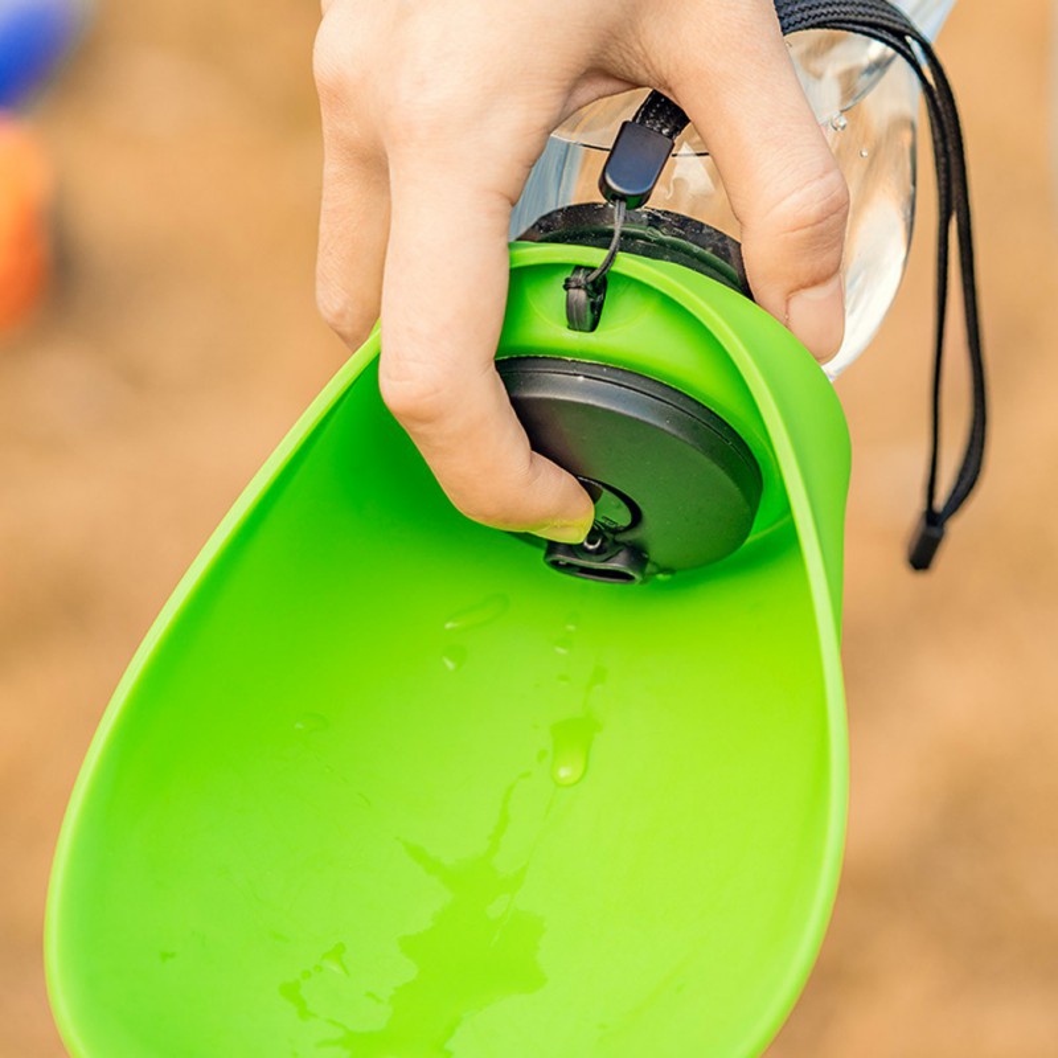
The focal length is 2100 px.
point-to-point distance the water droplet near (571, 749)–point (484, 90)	105 mm
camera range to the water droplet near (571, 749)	332 mm
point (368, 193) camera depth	322 mm
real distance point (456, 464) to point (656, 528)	37 mm
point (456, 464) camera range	295 mm
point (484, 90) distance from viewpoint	291 mm
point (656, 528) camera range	316 mm
